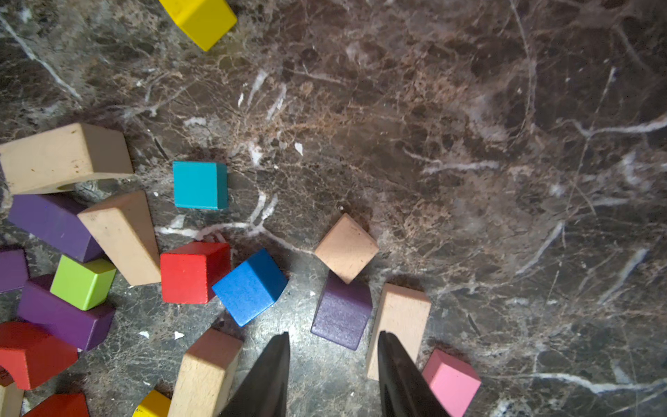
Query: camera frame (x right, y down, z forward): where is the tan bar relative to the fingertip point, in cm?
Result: [4.4, 1.7, 5.7]
